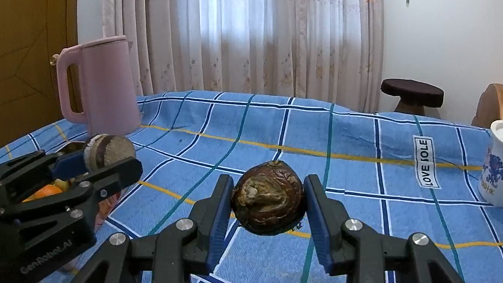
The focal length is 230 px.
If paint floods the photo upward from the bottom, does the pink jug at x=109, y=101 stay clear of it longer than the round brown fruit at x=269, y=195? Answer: yes
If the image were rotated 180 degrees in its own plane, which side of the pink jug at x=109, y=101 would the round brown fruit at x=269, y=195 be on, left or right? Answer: left
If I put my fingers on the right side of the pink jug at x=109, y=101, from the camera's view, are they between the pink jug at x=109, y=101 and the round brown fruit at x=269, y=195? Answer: yes
